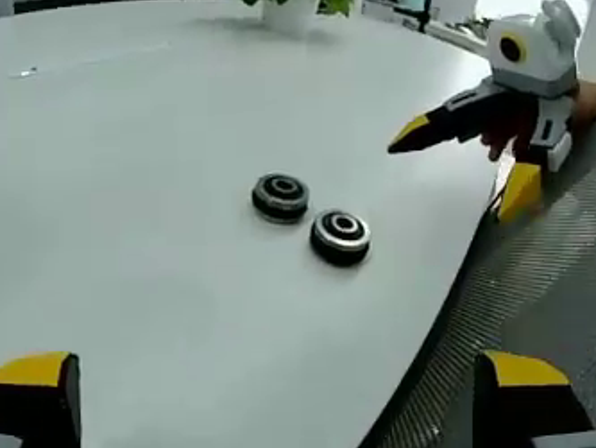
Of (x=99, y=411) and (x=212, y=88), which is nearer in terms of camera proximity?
(x=99, y=411)

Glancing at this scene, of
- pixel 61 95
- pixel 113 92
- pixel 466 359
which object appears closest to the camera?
pixel 466 359

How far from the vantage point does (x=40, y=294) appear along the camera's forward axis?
172 millimetres

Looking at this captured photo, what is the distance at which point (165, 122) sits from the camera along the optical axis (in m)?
0.376

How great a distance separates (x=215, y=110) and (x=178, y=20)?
725 millimetres

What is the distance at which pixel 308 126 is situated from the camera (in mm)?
454

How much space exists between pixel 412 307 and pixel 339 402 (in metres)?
0.091

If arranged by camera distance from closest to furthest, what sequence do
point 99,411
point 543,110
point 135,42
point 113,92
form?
point 99,411 → point 543,110 → point 113,92 → point 135,42

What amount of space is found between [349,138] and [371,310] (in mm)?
272

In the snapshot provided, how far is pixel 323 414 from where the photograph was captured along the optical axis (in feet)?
0.542

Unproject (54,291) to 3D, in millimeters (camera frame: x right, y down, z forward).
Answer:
(-135, 41, 178)

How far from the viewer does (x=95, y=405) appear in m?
0.137

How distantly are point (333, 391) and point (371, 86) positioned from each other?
0.642 meters

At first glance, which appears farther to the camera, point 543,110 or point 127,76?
point 127,76

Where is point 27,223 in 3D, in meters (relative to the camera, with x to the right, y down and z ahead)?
(-0.182, 0.004, 0.209)

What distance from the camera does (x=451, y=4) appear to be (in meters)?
4.605

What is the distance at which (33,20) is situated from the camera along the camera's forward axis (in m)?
0.738

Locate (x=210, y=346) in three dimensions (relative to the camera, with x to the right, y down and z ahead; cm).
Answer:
(-4.4, 6.3, 18.2)

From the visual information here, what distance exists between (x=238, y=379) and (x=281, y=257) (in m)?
0.097

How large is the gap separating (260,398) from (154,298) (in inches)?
3.15

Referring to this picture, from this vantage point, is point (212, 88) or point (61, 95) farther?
point (212, 88)

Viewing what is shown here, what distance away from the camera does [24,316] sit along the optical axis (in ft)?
0.518

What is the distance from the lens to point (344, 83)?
67.4 cm
